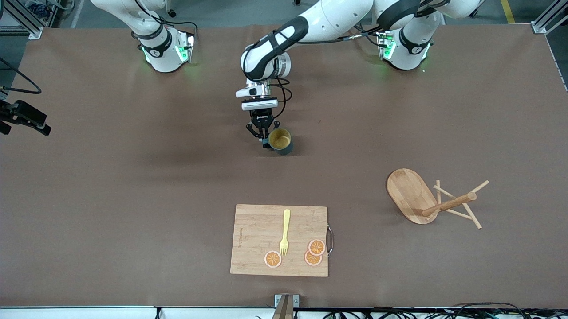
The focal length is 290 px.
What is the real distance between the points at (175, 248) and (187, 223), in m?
0.09
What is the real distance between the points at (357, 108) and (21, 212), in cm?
134.2
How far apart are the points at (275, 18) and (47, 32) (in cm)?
160.2
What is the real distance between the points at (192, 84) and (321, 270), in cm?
91.9
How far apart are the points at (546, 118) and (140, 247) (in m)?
1.64
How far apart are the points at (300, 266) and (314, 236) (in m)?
0.11
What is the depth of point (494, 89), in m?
1.24
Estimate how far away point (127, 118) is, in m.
1.21
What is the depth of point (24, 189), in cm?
110.2
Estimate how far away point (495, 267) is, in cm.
98.2
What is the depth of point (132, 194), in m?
1.10
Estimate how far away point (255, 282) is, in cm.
98.3
